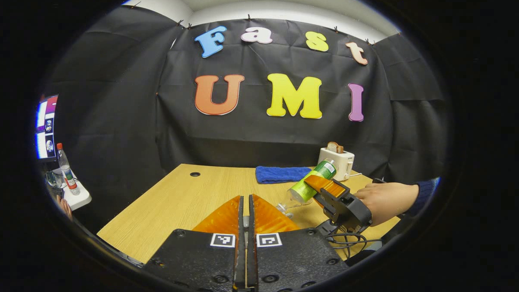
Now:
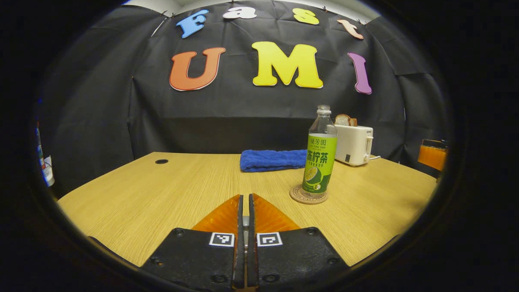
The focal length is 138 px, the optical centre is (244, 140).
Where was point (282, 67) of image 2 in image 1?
[291, 99]
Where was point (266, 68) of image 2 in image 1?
[278, 101]
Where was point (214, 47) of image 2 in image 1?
[234, 74]
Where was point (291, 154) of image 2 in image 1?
[291, 171]
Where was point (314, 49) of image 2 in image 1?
[319, 82]
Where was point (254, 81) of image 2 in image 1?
[268, 112]
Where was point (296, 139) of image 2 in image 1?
[296, 159]
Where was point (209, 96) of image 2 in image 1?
[231, 122]
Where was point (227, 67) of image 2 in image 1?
[245, 96]
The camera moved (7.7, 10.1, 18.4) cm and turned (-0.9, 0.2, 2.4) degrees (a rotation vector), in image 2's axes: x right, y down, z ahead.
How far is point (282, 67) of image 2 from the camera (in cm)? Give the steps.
In image 1: (291, 99)
Lens distortion: too large to triangulate
Depth ~ 54.0 cm
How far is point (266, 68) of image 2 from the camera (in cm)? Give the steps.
In image 1: (278, 101)
Lens distortion: too large to triangulate
Depth ~ 55.1 cm
